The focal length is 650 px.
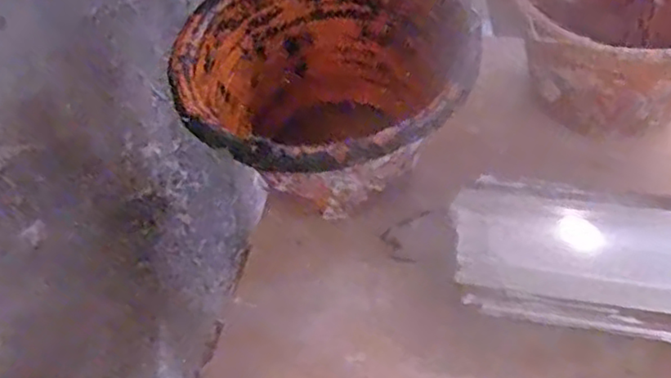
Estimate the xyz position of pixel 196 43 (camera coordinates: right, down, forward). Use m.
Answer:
(-0.123, -0.129, 0.577)

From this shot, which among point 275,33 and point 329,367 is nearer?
point 329,367

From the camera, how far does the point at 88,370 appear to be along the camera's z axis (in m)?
0.768

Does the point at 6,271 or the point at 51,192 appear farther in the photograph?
the point at 51,192

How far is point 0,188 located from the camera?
23.25 inches

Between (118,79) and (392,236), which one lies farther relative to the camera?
(118,79)

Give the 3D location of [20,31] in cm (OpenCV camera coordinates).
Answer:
(-30.1, -15.0, 62.1)

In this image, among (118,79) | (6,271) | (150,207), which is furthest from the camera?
(150,207)

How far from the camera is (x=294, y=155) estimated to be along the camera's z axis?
481 mm

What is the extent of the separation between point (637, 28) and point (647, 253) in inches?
11.81

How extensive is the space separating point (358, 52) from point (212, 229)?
0.655m

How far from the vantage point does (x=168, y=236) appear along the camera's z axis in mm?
1029

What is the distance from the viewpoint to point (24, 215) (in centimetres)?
63.0

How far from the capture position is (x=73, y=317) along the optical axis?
2.403 ft

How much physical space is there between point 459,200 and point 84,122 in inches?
17.35

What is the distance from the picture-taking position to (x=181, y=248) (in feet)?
3.571

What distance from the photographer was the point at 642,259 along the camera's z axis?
51.6cm

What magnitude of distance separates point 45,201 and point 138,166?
219 millimetres

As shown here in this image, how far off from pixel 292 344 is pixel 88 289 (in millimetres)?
335

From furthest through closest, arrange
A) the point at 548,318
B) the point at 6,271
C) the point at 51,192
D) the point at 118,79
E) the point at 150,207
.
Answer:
the point at 150,207 → the point at 118,79 → the point at 51,192 → the point at 6,271 → the point at 548,318

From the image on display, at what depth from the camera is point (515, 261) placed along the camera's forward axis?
52.9cm

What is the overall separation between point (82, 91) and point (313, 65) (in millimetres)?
271

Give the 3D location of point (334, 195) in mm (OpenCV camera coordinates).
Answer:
(-1, 6, 590)
